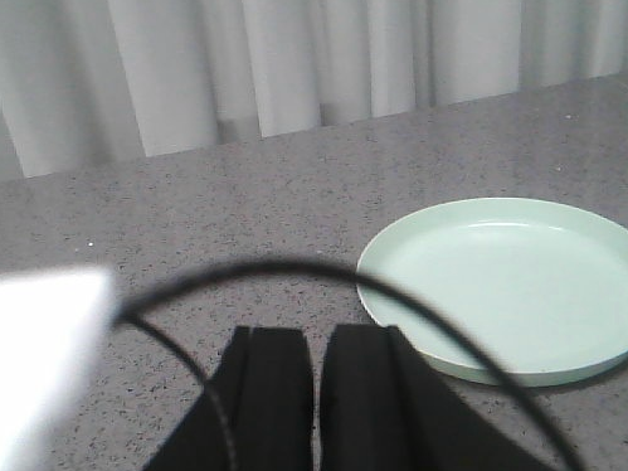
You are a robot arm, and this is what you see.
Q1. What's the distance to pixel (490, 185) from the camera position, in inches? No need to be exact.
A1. 21

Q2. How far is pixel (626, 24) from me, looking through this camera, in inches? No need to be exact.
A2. 28

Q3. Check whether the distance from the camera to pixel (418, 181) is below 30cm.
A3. No.

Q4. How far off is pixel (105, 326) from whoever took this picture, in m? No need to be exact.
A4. 0.43

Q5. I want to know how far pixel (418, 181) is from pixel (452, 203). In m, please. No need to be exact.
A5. 0.09

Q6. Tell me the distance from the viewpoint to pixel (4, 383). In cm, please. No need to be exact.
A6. 39

